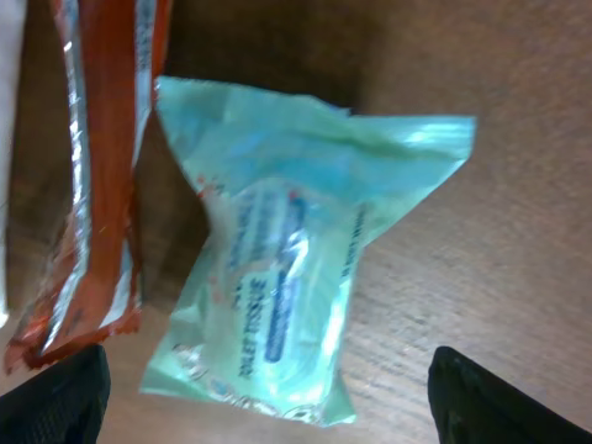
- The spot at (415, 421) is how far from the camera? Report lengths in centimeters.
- 19.7 cm.
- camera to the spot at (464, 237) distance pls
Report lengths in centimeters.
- 15.7 cm.
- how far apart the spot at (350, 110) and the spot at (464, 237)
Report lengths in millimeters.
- 66 mm.
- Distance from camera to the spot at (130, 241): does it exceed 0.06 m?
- Yes.
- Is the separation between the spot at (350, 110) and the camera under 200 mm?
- Yes.
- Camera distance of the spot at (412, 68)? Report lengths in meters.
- 0.131 m.
